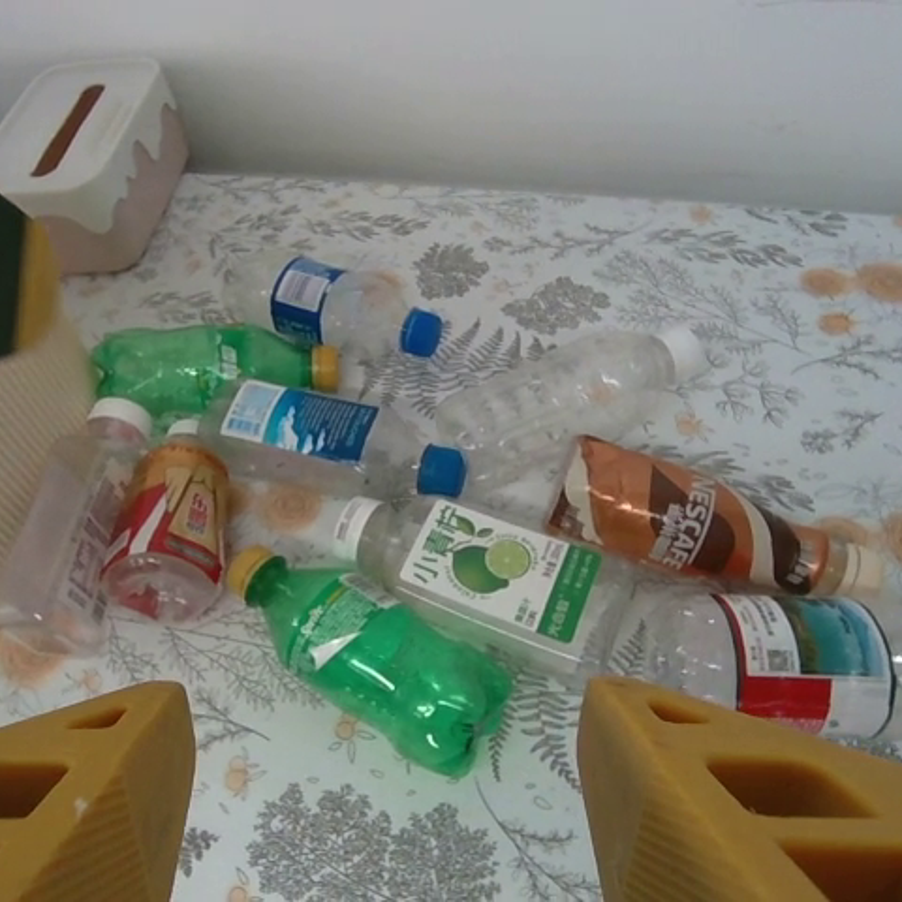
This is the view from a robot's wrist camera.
Operator: What side-to-side motion aligns the claw with the green bottle at column 423, row 686? I need it in cm. Answer in a sentence.
Robot: In the left-right direction, the green bottle at column 423, row 686 is displaced from the claw by 1.9 centimeters right.
Operator: Must the jaws be moved left so they line up with the green label at column 498, row 568? Answer yes or no.
Robot: No.
Operator: If we only count the gripper's forward direction, how far is the green label at column 498, row 568 from the fingertips? I need it in cm. Answer in a sentence.
Robot: Moving straight along its axis, the tool tip reaches the level of the green label at column 498, row 568 after 24.8 centimeters.
Operator: How far must the jaws travel forward to reach the level of the green bottle at column 423, row 686? I need it in cm. Answer in a sentence.
Robot: The forward distance from the fingertips along the gripper's axis to the green bottle at column 423, row 686 is 18.9 centimeters.
